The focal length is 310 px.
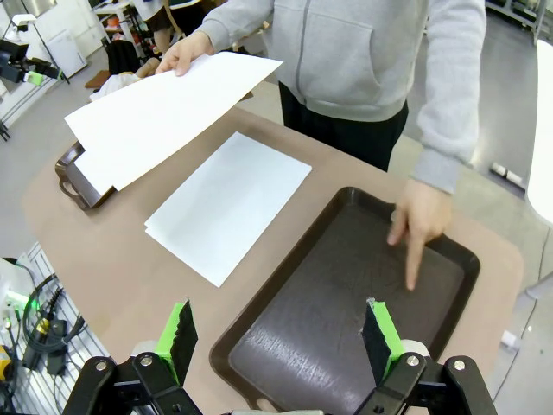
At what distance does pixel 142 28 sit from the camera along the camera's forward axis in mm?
2335

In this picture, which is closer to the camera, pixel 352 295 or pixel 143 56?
pixel 352 295

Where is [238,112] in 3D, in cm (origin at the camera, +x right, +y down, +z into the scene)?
(-10.0, -25.5, 74.3)

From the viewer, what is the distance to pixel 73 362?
58.8 cm

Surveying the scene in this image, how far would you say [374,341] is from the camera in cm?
11.5

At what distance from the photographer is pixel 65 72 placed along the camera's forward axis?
282.1 centimetres

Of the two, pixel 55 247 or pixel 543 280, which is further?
pixel 543 280

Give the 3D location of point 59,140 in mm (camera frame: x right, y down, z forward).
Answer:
(-1970, -676, 2258)

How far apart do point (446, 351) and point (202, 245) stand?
456 mm

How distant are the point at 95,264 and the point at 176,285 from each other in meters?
0.207

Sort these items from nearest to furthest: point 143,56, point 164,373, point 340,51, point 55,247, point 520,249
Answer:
point 164,373 < point 340,51 < point 55,247 < point 520,249 < point 143,56

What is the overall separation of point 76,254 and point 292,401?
1.758ft

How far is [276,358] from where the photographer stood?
43.6cm

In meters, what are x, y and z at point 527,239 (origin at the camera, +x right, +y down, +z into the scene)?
(1.404, 0.136, 1.354)

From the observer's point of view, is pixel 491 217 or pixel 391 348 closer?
pixel 391 348

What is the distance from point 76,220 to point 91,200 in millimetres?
61

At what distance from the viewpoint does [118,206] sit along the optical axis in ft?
2.093

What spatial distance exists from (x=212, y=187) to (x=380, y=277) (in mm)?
369

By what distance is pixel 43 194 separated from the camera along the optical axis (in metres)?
0.704

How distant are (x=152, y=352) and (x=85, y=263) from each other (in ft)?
1.958

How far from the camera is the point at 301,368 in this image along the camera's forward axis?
0.422 m

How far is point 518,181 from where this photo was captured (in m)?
1.536

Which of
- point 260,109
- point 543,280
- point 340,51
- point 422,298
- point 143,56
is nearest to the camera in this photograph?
point 422,298
